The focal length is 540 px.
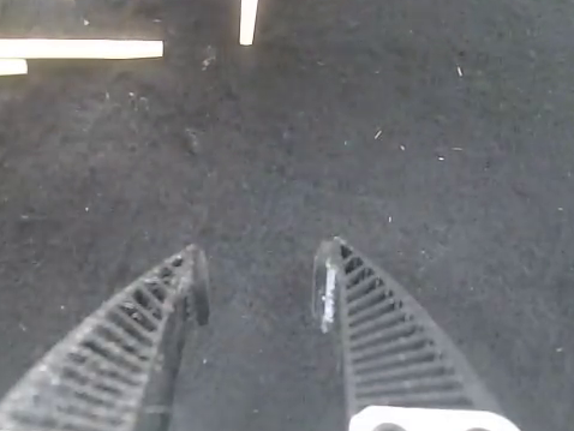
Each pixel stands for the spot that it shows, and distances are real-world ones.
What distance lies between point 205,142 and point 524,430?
0.250 ft

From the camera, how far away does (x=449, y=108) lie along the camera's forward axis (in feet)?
0.371

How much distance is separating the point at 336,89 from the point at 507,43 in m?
0.041

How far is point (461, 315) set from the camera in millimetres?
103

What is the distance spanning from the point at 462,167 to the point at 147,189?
0.062m

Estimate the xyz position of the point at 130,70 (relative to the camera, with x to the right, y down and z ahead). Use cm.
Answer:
(-3.0, -2.8, 10.1)

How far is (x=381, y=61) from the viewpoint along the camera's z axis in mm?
113

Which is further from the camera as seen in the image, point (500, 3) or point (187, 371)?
point (500, 3)

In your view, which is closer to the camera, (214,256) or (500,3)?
(214,256)

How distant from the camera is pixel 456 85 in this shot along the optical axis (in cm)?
11.5

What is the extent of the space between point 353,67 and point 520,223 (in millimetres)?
45

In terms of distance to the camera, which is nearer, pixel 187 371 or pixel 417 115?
pixel 187 371

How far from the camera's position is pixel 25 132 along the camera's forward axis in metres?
0.094

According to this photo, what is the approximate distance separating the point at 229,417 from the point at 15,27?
0.264ft

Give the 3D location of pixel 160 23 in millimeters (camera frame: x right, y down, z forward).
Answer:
(-25, -38, 104)

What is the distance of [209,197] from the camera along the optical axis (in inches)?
3.87

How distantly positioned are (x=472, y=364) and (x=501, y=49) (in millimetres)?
66

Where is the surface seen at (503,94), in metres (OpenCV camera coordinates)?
(0.045, -0.025, 0.117)

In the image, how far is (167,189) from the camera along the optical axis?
9.7cm

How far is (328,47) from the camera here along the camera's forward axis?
0.364ft

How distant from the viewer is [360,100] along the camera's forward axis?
109 mm
